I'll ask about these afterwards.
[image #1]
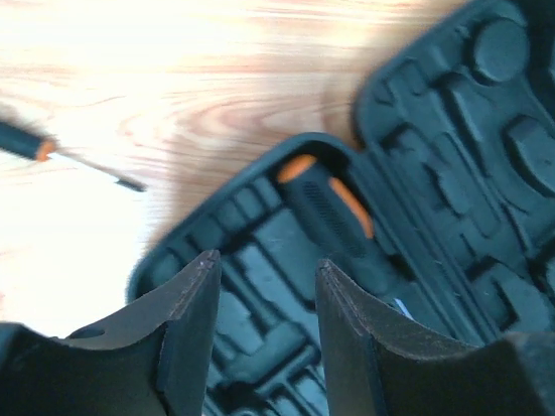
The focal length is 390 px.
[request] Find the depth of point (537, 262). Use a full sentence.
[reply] In this image, the depth of point (537, 262) is roughly 10.2 inches.
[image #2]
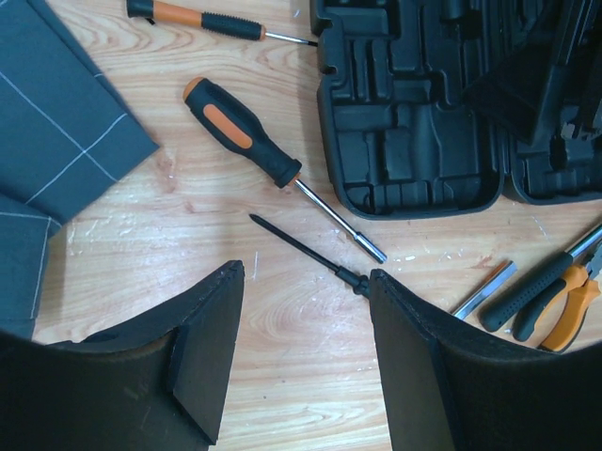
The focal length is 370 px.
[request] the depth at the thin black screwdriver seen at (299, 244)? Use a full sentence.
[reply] Relative to the camera, the thin black screwdriver seen at (299, 244) sits at a depth of 11.4 inches.
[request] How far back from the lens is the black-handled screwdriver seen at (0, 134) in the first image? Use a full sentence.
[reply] From where the picture was taken, the black-handled screwdriver seen at (0, 134) in the first image is about 7.1 inches away.
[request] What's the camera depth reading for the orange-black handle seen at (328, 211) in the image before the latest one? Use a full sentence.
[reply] The depth of the orange-black handle seen at (328, 211) in the image before the latest one is 8.1 inches.
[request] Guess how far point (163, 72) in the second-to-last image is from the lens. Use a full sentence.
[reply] The distance between the lens and point (163, 72) in the second-to-last image is 8.1 inches.
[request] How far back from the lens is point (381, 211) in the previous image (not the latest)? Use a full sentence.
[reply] Point (381, 211) in the previous image (not the latest) is at a depth of 8.7 inches.
